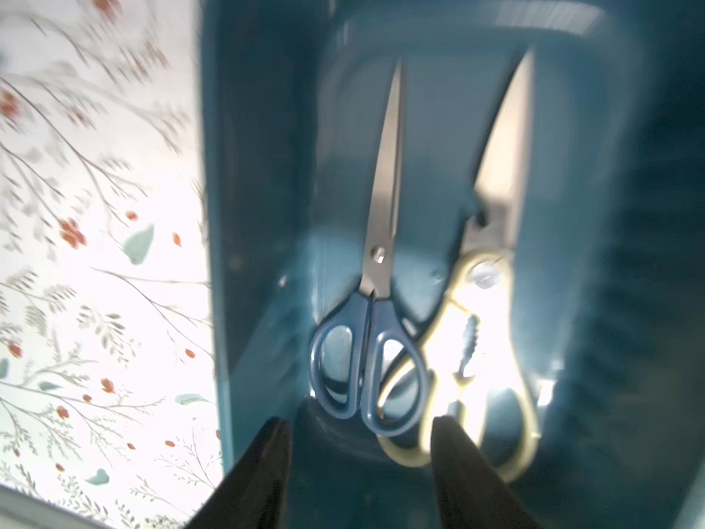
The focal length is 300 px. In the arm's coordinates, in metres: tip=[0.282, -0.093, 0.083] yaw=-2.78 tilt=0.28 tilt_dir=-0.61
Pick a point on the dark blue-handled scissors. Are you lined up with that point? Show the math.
Dark blue-handled scissors: at (367, 314)
Going straight down, the gripper lands at: (375, 339)
Error right in the picture ~ -0.004 m
Error up in the picture ~ 0.012 m
Picture right, in the arm's axes = (cos(yaw), sin(yaw)) = (cos(-2.78), sin(-2.78)) = (-0.935, -0.354)
Picture up, in the arm's axes = (-sin(yaw), cos(yaw)) = (0.354, -0.935)
Move = error right * picture right + error up * picture up = -0.004 * (-0.935, -0.354) + 0.012 * (0.354, -0.935) = (0.008, -0.010) m
Target = tip + move = (0.282, -0.093) + (0.008, -0.010) = (0.290, -0.103) m
Length of the move = sqrt(0.008**2 + (-0.010)**2) = 0.013 m
Lined up (within 0.02 m)? 0.013 < 0.02, so yes
